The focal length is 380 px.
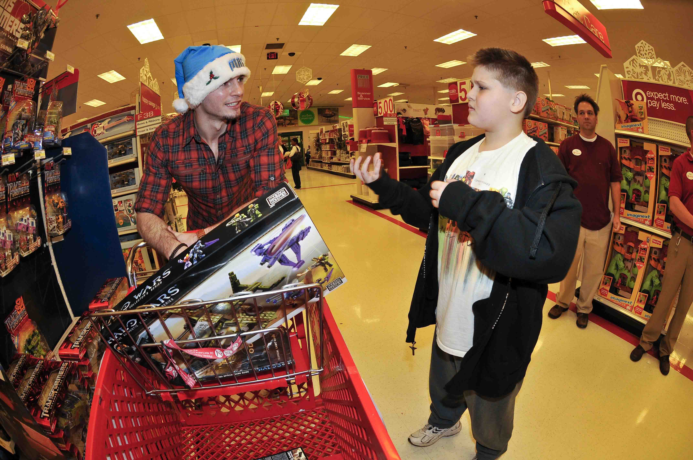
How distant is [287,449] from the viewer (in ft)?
3.33

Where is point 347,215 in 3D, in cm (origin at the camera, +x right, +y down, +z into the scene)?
(2, -29, 752)

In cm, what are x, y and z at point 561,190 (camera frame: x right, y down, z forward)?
(61, -11, 108)

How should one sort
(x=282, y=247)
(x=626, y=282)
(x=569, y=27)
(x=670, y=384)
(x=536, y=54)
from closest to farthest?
1. (x=282, y=247)
2. (x=670, y=384)
3. (x=626, y=282)
4. (x=569, y=27)
5. (x=536, y=54)

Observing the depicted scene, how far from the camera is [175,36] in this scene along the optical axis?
8648mm

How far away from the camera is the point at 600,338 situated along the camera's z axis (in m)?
2.79

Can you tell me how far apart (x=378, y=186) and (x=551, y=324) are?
7.90 feet

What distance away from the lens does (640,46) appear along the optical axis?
10.0 ft

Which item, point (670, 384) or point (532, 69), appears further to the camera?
point (670, 384)

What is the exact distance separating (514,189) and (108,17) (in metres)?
8.44

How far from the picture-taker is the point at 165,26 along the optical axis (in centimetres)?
794

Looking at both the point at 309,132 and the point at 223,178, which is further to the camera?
the point at 309,132

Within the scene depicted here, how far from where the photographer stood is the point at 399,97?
2259 cm

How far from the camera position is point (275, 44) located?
33.9ft

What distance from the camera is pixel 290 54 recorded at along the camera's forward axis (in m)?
11.5

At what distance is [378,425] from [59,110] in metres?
1.70

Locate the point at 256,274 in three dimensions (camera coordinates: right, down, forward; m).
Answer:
(-0.19, 0.09, 0.79)

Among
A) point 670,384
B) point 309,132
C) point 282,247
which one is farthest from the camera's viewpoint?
point 309,132

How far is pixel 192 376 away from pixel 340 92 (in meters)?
20.3

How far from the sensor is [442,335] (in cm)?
148

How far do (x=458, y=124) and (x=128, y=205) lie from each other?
504cm

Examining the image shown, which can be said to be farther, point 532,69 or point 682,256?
point 682,256

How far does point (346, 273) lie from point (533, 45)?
10.4 metres
